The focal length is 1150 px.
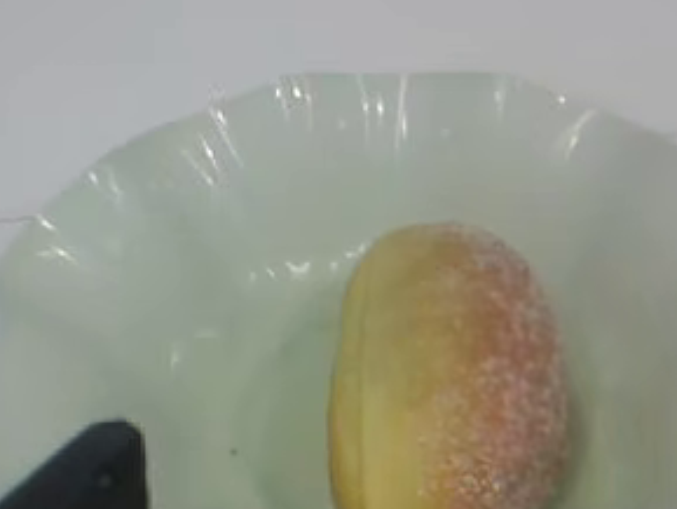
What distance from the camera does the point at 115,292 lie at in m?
0.342

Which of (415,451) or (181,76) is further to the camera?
(181,76)

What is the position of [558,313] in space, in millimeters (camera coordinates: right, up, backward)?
(70, -19, -364)

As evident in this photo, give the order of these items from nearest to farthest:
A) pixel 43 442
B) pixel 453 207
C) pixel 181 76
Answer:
pixel 43 442
pixel 453 207
pixel 181 76

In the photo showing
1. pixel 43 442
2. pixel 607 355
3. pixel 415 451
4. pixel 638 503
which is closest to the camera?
pixel 415 451

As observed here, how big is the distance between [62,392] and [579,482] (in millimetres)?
142

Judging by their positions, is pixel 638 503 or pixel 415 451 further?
pixel 638 503

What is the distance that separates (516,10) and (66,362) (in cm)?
28.9

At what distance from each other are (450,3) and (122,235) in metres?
0.240

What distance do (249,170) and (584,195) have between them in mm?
107

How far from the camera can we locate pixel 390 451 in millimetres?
273

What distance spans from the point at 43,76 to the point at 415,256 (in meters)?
0.241

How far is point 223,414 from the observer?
34.6 cm

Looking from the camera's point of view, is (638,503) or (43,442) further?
(638,503)

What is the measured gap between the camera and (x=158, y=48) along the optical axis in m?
0.504

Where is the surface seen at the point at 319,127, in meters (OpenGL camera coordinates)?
(-0.006, 0.042, -0.377)

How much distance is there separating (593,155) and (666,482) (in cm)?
10.1

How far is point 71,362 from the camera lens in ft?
1.053

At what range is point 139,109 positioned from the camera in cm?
47.0

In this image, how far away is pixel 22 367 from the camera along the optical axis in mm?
307

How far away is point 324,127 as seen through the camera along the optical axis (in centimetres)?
37.7

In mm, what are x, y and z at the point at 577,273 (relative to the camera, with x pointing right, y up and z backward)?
(76, -6, -362)

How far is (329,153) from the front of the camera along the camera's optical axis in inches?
14.87
